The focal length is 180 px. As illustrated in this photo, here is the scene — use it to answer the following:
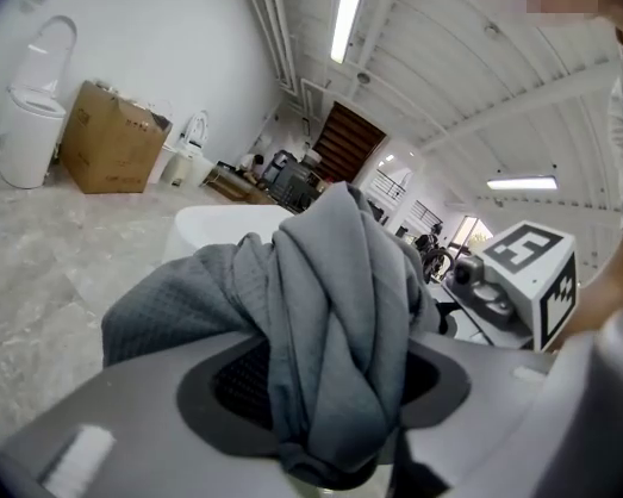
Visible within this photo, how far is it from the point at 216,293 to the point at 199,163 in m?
2.593

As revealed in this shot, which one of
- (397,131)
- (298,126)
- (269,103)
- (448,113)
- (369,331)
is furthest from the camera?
(298,126)

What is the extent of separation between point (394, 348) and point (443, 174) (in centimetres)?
423.3

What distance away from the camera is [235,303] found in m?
0.089

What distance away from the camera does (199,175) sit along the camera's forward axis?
6.902ft

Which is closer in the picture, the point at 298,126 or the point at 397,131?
the point at 397,131

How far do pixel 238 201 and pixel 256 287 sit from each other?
304.8 centimetres

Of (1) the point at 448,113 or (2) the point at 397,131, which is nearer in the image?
(1) the point at 448,113

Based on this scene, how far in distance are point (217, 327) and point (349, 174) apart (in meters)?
4.856

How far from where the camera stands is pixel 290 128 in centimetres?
471.1

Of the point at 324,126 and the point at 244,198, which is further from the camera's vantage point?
the point at 324,126

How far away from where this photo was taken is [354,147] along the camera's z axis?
12.086ft

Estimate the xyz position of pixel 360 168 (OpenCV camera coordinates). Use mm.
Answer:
(1203, -1992, 4094)

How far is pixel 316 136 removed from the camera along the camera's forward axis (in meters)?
4.921

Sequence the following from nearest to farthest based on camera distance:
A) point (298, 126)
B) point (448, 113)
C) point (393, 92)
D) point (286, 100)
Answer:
1. point (448, 113)
2. point (393, 92)
3. point (286, 100)
4. point (298, 126)

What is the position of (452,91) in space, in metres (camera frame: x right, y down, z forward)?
(1.714, -1.922, 1.354)

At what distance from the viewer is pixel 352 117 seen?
3.102 metres

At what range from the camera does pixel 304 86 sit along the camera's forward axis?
2700mm

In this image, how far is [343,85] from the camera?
2.458 metres

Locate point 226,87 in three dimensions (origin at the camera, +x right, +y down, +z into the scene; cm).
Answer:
(-127.3, -233.3, 192.1)

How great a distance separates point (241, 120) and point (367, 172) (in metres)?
2.708

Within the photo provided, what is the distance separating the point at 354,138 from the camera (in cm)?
351.3

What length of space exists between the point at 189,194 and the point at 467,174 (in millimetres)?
4566
